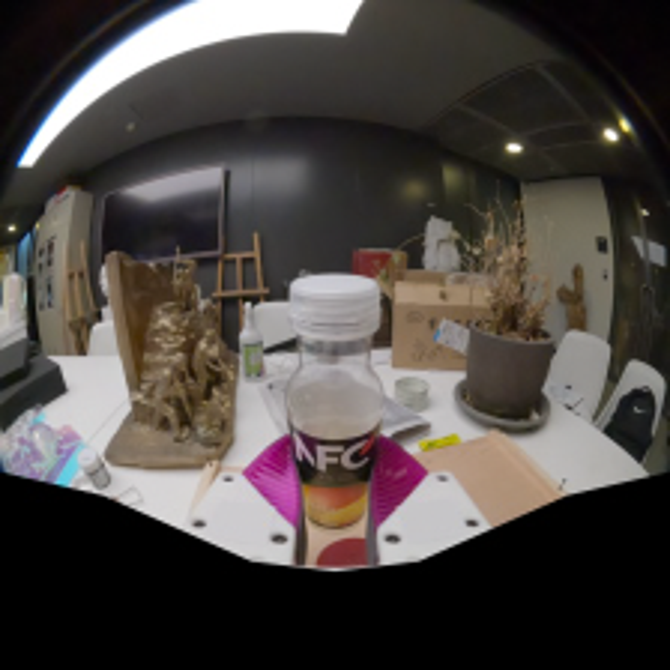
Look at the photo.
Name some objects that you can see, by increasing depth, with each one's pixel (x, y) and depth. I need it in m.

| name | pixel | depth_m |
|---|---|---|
| brown paper envelope | [498, 477] | 0.329 |
| bronze sculpture | [180, 375] | 0.427 |
| potted dried plant | [509, 351] | 0.430 |
| yellow marker | [450, 441] | 0.447 |
| small white bottle | [249, 339] | 0.685 |
| cardboard box | [426, 300] | 0.768 |
| white chair | [270, 318] | 1.683 |

